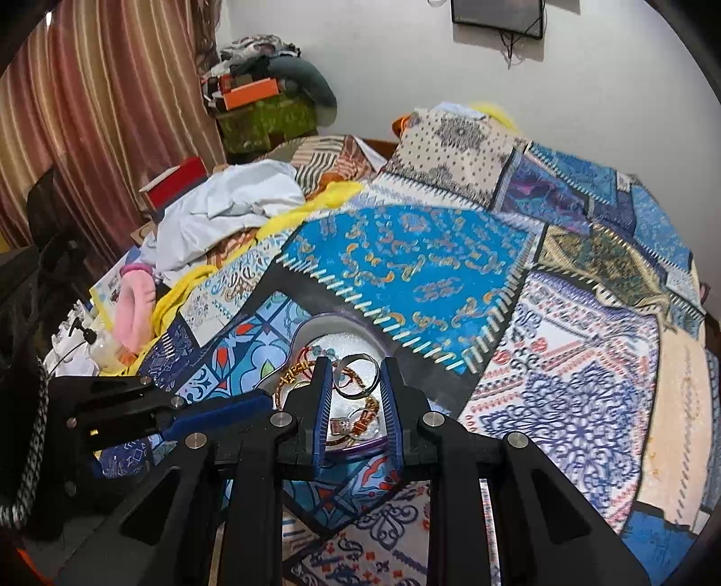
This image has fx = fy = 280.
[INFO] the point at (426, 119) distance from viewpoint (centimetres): 48
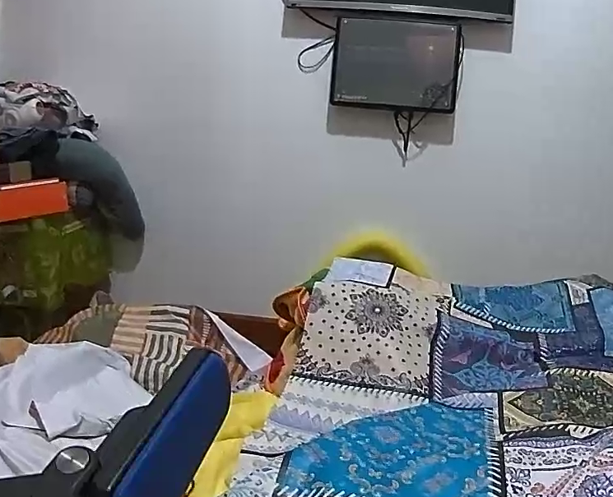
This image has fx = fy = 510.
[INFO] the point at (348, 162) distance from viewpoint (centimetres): 166
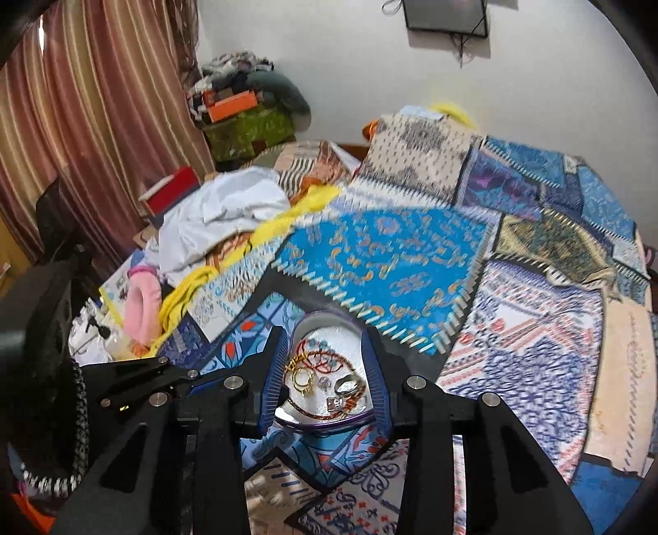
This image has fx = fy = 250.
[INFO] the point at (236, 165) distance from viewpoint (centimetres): 149
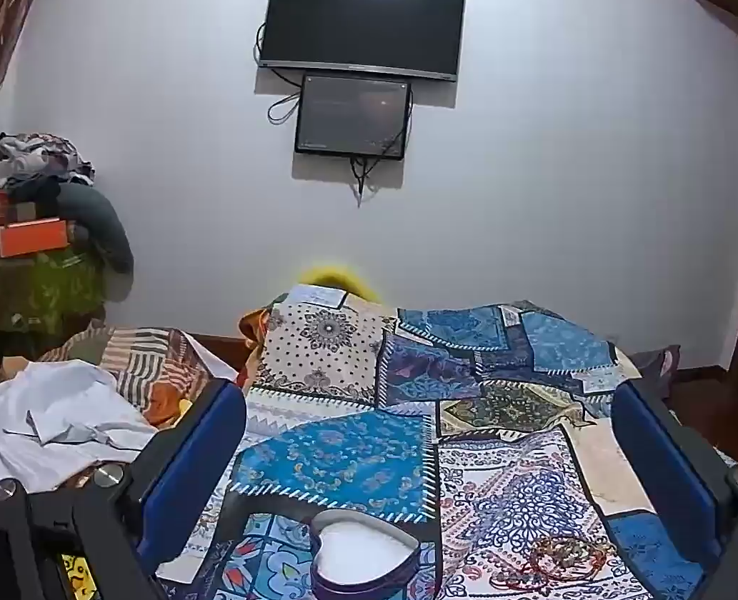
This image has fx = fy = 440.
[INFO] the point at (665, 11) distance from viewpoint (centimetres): 135
